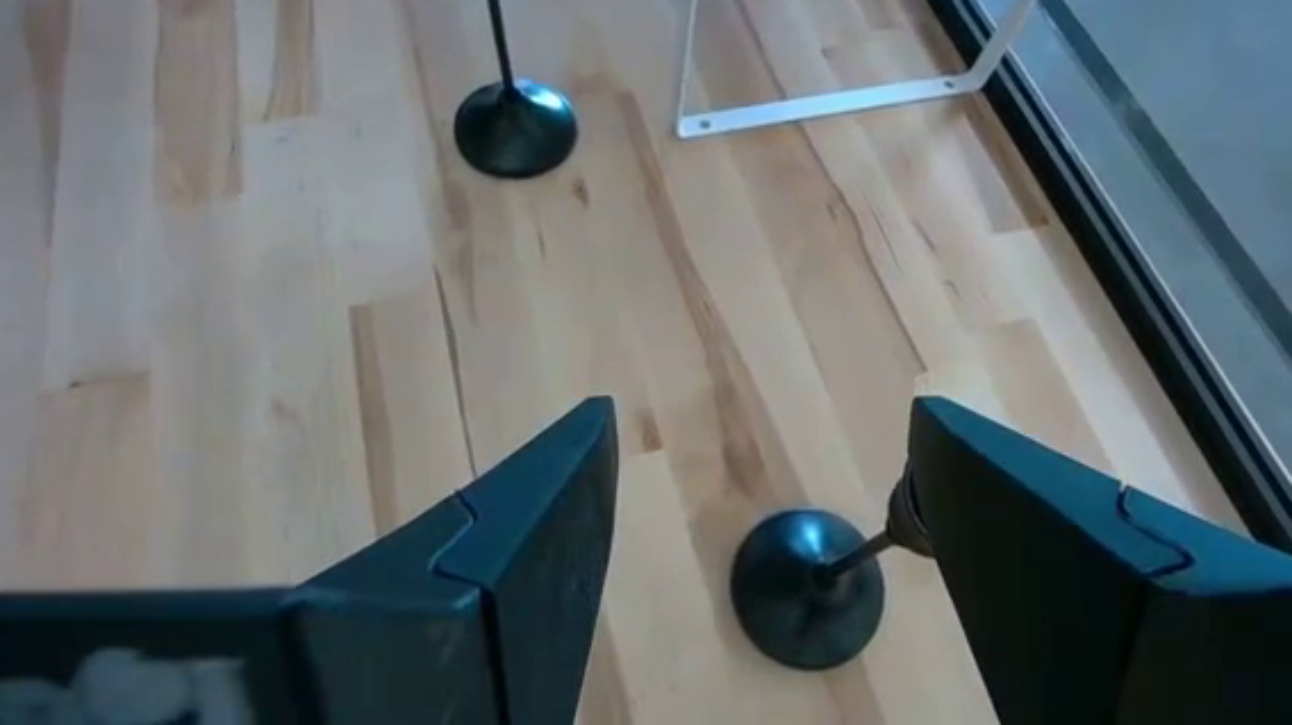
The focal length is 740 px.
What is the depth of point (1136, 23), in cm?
189.4
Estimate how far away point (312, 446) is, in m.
0.333
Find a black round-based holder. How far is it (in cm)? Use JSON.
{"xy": [810, 585], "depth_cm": 31.3}
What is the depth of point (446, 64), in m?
0.446
